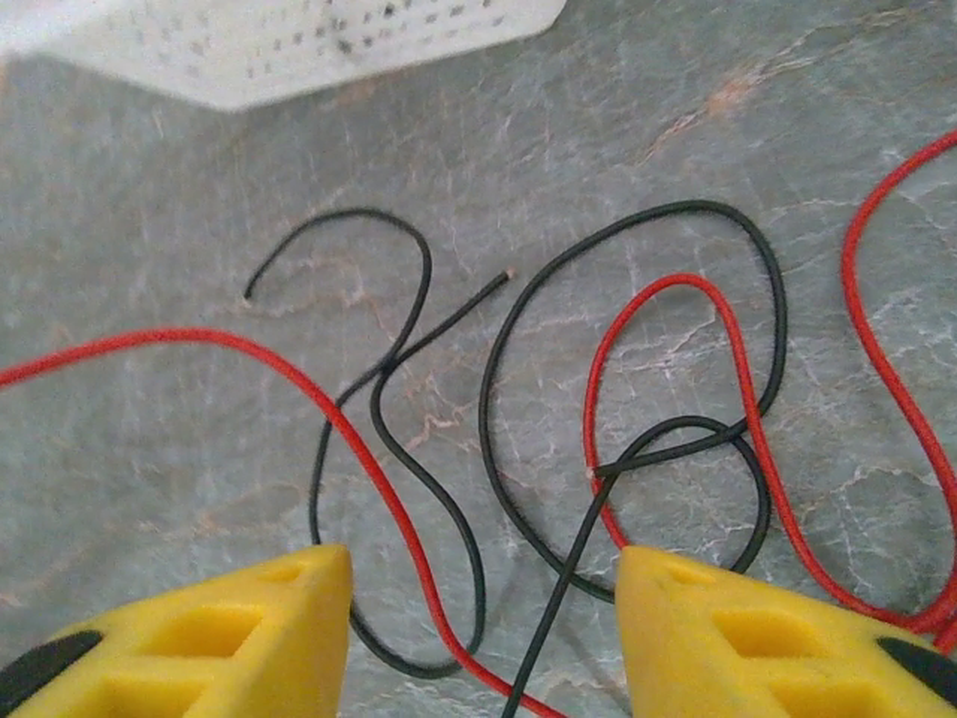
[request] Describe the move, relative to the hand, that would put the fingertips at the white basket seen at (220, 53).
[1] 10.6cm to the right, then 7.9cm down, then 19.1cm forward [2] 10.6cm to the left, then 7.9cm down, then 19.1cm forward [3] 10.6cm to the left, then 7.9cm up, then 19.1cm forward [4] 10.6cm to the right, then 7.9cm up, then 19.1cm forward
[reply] [3] 10.6cm to the left, then 7.9cm up, then 19.1cm forward
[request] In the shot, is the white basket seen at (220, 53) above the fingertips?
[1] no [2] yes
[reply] [2] yes
